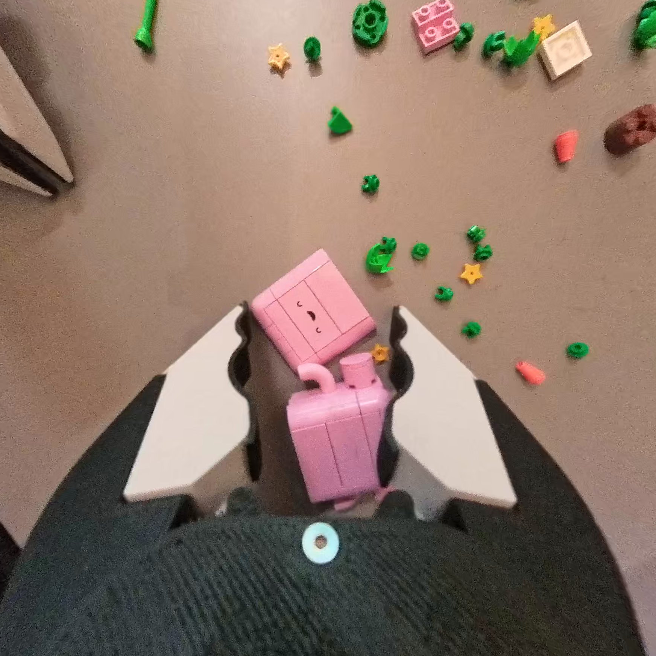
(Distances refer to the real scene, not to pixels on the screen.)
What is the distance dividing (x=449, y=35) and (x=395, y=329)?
133mm

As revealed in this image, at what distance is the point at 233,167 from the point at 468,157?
0.114 m

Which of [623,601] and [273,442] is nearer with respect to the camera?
[623,601]

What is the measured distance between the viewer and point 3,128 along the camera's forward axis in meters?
0.121

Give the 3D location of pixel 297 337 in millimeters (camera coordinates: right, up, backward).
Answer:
(-15, -5, -148)

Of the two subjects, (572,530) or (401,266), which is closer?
(572,530)

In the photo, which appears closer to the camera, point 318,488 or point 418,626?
point 418,626

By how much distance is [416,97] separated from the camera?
0.475 feet

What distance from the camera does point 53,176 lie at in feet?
0.492

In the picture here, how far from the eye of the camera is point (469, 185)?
0.149 metres

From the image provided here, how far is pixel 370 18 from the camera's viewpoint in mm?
140

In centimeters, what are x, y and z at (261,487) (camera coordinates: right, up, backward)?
(-3.7, -8.9, -16.7)

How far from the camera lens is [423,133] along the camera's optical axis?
14.6 cm

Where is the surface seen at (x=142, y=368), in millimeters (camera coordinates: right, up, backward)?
(-99, -22, -160)

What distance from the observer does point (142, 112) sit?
0.146m

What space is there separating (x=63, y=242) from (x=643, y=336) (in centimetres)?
29.8

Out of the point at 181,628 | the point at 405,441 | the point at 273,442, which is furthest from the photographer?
the point at 273,442

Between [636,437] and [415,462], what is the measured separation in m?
0.172

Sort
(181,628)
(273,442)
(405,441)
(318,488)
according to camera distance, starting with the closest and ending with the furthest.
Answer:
(181,628)
(405,441)
(318,488)
(273,442)

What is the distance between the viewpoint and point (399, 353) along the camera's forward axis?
105 millimetres

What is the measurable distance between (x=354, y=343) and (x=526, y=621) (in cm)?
12.0

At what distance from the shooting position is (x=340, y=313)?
0.484 feet

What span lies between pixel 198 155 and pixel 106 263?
7.2cm
